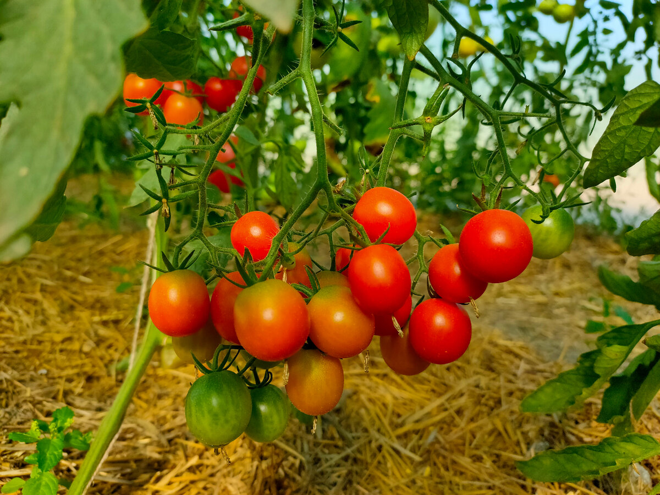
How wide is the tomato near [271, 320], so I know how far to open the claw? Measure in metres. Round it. 0.03m
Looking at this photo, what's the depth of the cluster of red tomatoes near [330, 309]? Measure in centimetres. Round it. 26cm
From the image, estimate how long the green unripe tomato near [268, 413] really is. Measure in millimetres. 29mm
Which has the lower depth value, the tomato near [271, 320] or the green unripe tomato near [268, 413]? the tomato
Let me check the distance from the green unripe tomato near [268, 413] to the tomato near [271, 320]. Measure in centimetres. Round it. 9cm
